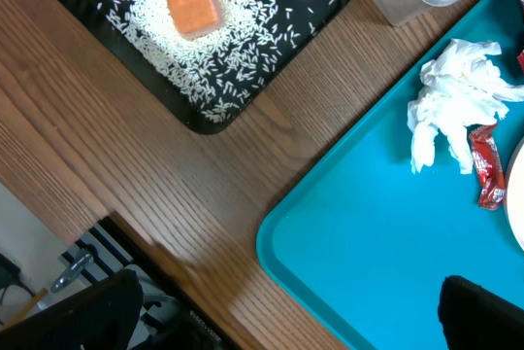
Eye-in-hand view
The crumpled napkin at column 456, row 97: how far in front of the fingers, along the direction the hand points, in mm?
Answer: 185 mm
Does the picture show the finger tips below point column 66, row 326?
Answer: No
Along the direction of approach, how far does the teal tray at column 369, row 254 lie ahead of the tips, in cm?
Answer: 18.5 cm
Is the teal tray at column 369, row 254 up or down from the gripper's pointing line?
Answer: Down
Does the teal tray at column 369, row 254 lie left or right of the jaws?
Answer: Right
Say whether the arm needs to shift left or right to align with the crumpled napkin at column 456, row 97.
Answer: Right
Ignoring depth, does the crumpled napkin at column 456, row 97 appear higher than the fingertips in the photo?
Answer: Yes
